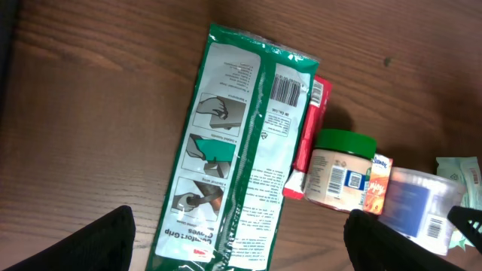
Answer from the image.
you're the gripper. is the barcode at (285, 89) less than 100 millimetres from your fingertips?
nope

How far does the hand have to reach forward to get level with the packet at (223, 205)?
5.3 inches more.

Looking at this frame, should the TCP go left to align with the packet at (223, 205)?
yep

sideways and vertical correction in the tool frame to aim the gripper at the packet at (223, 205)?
You'd move 0.8 inches to the left and 4.4 inches down.

